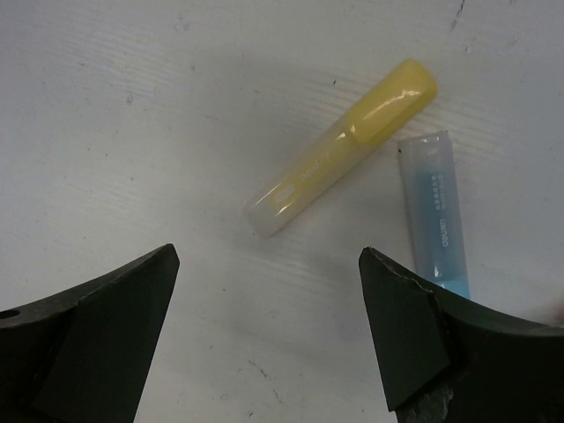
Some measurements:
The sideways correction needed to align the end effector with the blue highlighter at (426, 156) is 3.1 in to the right.
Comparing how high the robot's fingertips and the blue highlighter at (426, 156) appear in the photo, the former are lower.
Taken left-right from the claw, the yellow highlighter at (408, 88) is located 2.5 in to the right.
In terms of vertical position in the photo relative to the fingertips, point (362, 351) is further down.
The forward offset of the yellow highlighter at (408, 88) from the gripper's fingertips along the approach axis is 2.6 in.
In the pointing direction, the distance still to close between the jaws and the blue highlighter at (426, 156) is 2.0 in.
